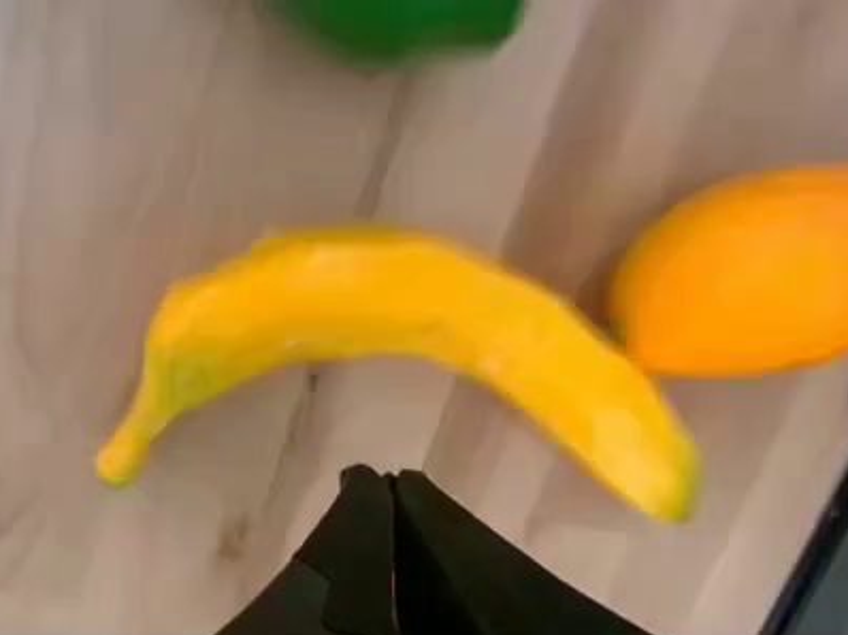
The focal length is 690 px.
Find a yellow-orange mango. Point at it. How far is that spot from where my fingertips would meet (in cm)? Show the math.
Where the fingertips would meet: pixel (389, 510), depth ~ 11.0 cm
Yellow-orange mango: pixel (797, 267), depth ~ 17.8 cm
Ahead = object depth - fingertip depth = 17.8 - 11.0 = 6.8 cm
Right of the fingertips ~ 11.3 cm
Down from the fingertips ~ -5.1 cm
Total distance = sqrt(ahead**2 + right**2 + down**2) = sqrt(6.8**2 + 11.3**2 + (-5.1)**2) = 14.1 cm
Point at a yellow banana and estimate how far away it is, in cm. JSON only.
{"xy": [405, 344], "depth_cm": 17.1}
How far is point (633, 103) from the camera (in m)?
0.20
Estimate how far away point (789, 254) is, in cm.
17.8
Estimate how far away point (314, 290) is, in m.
0.16
